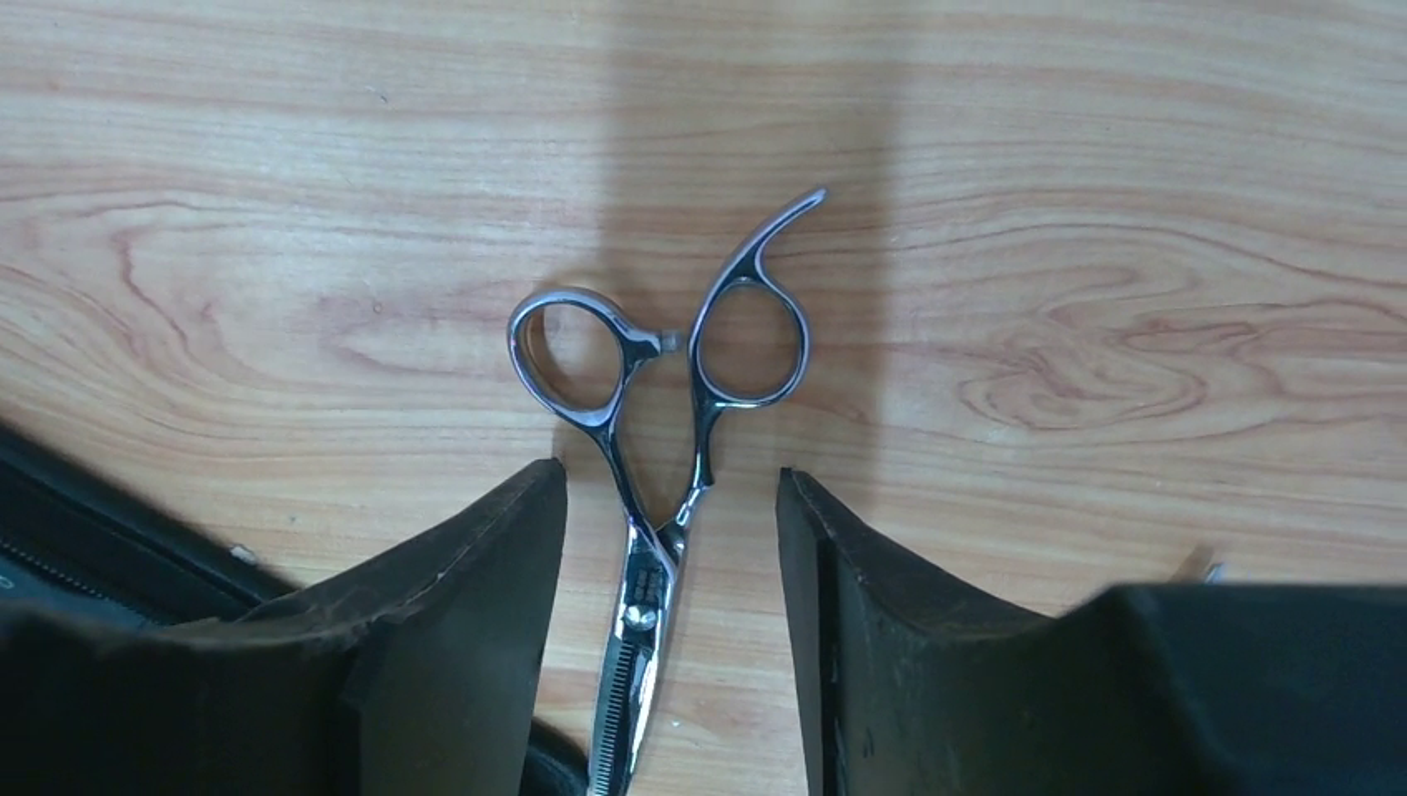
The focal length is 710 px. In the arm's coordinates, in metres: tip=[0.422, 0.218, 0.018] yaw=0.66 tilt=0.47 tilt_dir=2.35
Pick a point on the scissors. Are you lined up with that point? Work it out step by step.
Scissors: pixel (657, 543)
Going straight down, the gripper lands at: (669, 473)
Gap right in the image ≈ -0.003 m
Gap up in the image ≈ -0.017 m
Image right, in the arm's axes = (cos(yaw), sin(yaw)) = (cos(0.66), sin(0.66)) = (0.790, 0.613)
Image up, in the arm's axes = (-sin(yaw), cos(yaw)) = (-0.613, 0.790)
Move = gap right × image right + gap up × image up = -0.003 × (0.790, 0.613) + (-0.017) × (-0.613, 0.790) = (0.008, -0.015) m
New position = tip + move = (0.422, 0.218) + (0.008, -0.015) = (0.430, 0.203) m
Distance to move = √(0.008² + (-0.015)²) = 0.017 m
Lined up (within 0.02 m)? 0.017 < 0.02, so yes
